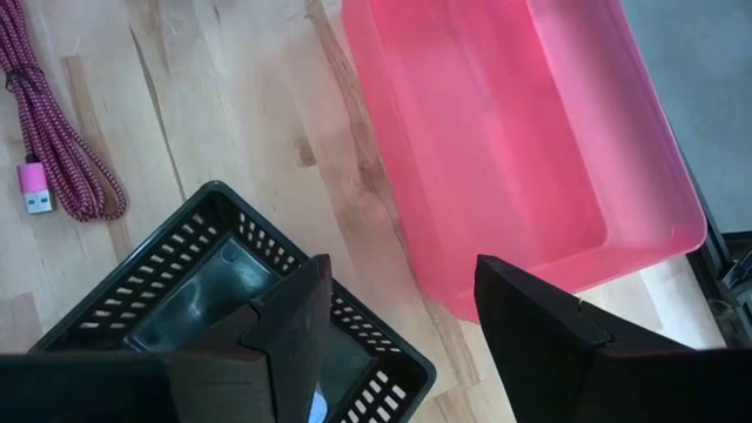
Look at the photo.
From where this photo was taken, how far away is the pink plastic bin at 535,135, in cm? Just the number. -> 30.8
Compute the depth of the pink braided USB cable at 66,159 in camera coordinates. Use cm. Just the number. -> 21.6
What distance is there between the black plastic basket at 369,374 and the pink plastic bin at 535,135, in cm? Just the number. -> 22.1
